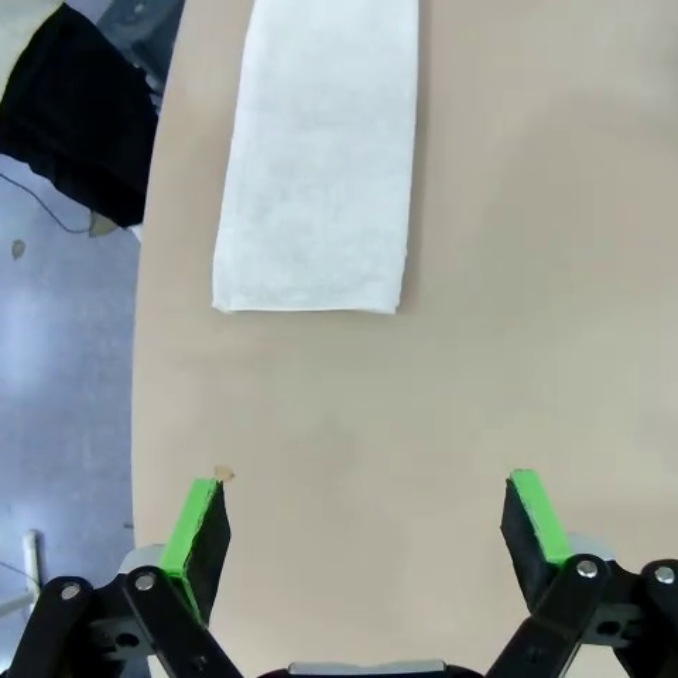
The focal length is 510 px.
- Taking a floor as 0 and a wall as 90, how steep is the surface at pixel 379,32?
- Approximately 2 deg
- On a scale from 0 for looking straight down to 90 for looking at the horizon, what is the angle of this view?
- Approximately 16 deg
